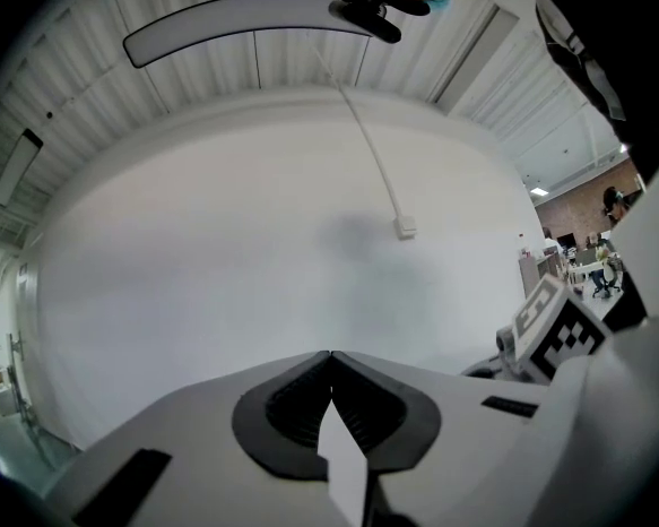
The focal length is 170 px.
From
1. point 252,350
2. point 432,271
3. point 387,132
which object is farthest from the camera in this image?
point 387,132

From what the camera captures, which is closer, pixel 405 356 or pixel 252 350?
pixel 252 350

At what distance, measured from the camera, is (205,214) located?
634 mm

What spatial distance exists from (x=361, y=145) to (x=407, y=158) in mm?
280

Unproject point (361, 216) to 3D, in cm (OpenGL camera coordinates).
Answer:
(13.6, 20.3, -71.8)

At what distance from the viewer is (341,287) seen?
0.644 m

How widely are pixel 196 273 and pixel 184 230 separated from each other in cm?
20.7

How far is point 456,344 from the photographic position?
0.659m

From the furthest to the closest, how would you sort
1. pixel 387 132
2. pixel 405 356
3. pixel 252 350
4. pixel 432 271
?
pixel 387 132 → pixel 432 271 → pixel 405 356 → pixel 252 350

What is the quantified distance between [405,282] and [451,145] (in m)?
1.181

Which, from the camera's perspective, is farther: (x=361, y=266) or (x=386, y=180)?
(x=386, y=180)

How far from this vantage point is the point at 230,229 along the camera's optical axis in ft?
2.085

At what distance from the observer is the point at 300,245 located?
0.657 metres

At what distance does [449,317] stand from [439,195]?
0.653m

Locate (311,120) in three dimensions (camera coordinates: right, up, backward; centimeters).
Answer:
(-10.7, 82.5, -82.0)

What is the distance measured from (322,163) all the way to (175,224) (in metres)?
0.733

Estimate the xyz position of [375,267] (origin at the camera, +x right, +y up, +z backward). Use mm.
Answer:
(188, -16, -679)

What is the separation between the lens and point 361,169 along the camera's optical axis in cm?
77.7

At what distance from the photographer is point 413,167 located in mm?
836

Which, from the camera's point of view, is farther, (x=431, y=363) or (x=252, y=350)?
(x=431, y=363)

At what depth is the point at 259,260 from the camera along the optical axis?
626 mm

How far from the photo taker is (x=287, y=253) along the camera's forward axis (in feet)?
2.115

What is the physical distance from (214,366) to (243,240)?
0.508 meters
